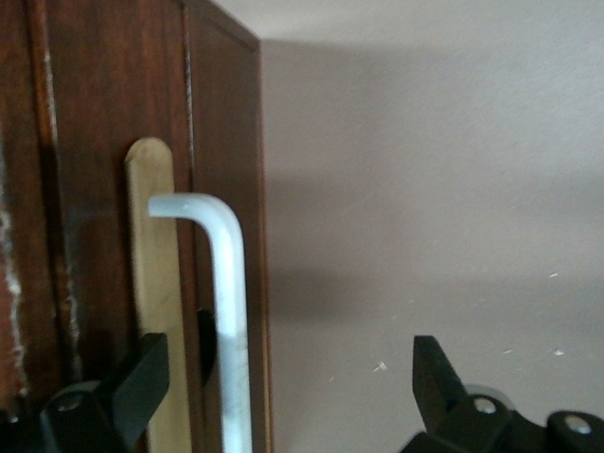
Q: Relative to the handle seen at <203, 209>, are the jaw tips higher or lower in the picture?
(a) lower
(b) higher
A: (a) lower
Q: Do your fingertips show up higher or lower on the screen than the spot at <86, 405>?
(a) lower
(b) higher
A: (b) higher
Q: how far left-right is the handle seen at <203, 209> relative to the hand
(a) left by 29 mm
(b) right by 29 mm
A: (a) left by 29 mm
